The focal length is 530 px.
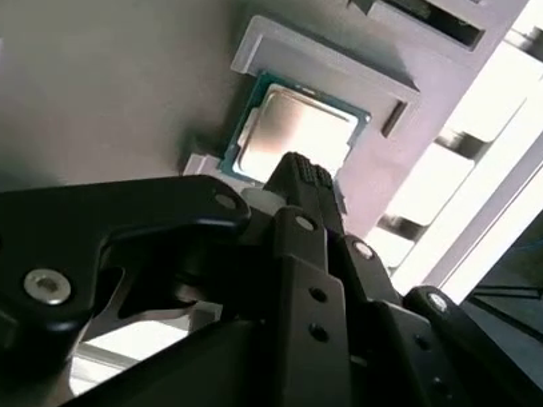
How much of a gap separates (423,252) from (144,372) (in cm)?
16.8

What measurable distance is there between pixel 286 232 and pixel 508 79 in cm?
11.4

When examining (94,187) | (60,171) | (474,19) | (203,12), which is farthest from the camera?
(60,171)

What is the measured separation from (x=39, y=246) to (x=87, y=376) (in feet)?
0.65

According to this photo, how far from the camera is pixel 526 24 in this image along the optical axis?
172 millimetres

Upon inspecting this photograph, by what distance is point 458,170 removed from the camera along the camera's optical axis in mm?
198

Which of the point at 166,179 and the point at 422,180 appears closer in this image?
the point at 166,179

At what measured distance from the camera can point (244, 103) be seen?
17.5 centimetres

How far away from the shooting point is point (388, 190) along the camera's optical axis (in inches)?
7.61

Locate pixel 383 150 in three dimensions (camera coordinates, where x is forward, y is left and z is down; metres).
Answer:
(0.184, -0.039, -0.018)

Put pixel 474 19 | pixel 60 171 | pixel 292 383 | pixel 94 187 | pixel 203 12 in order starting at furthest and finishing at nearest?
pixel 60 171 > pixel 203 12 > pixel 474 19 > pixel 94 187 > pixel 292 383

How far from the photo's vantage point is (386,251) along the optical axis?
0.711ft

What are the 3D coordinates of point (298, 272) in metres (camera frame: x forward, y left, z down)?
(0.096, -0.005, 0.013)

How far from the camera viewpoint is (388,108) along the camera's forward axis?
0.17m

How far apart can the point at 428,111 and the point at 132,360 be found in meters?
0.17

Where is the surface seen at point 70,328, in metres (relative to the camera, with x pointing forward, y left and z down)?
(0.071, 0.027, 0.017)

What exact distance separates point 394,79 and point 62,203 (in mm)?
108

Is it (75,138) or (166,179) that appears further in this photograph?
(75,138)

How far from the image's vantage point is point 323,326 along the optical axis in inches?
3.36

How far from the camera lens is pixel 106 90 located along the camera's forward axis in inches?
6.73

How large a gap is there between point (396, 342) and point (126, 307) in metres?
0.05

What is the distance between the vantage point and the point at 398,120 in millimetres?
166
